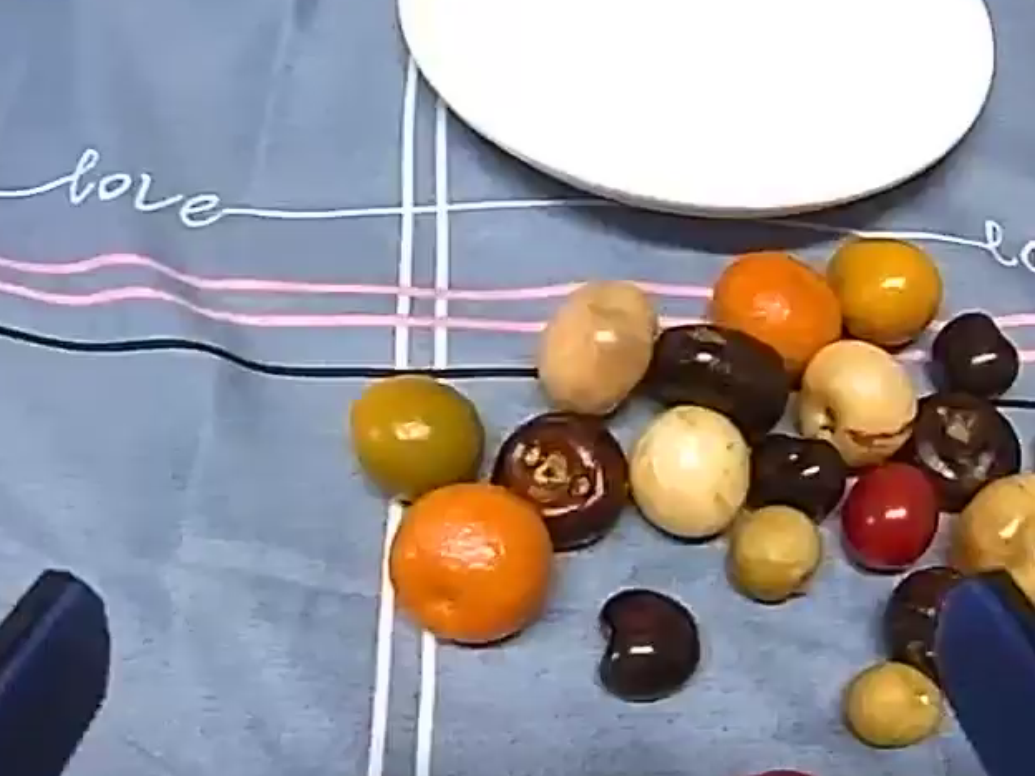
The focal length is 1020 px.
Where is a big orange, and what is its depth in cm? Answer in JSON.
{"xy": [470, 552], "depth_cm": 26.9}
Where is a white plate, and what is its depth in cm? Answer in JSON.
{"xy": [664, 22], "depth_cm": 44.2}
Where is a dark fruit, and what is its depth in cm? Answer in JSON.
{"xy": [654, 650], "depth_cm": 27.0}
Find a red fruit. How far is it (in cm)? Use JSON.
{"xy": [894, 508], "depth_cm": 28.8}
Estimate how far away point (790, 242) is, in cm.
37.6
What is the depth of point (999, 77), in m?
0.420
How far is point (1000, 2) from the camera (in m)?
0.447
